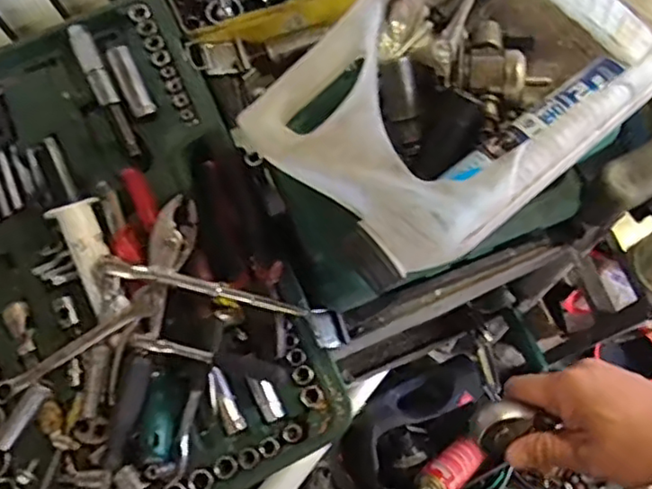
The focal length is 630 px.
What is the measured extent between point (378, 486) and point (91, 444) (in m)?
0.635

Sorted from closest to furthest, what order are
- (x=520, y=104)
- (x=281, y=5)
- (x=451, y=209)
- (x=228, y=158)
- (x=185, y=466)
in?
1. (x=451, y=209)
2. (x=520, y=104)
3. (x=185, y=466)
4. (x=228, y=158)
5. (x=281, y=5)

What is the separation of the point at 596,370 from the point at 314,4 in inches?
20.00

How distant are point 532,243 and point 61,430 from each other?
0.493m

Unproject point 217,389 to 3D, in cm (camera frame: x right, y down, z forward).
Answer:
(-9.7, 13.2, 59.3)

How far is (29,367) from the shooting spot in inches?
24.65

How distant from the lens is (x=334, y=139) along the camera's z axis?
47.2cm

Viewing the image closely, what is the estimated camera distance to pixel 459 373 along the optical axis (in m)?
1.130

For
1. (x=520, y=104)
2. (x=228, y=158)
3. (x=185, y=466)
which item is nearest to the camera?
(x=520, y=104)

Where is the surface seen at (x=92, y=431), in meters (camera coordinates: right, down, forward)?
(-0.208, 0.167, 0.595)

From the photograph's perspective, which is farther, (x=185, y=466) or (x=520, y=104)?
(x=185, y=466)

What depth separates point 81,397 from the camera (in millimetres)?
601

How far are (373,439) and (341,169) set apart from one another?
705 mm

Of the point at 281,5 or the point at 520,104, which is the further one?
the point at 281,5

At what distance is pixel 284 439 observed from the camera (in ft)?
1.891

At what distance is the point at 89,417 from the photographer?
0.597 metres

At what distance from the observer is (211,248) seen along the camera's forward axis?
62.4 cm

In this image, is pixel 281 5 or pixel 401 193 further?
pixel 281 5

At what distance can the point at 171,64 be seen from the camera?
700 mm

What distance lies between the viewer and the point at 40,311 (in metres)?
0.641

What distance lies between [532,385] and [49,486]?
427 mm

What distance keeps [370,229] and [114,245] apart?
0.935 feet

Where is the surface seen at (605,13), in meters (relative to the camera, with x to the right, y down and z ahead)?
(0.232, -0.191, 0.497)
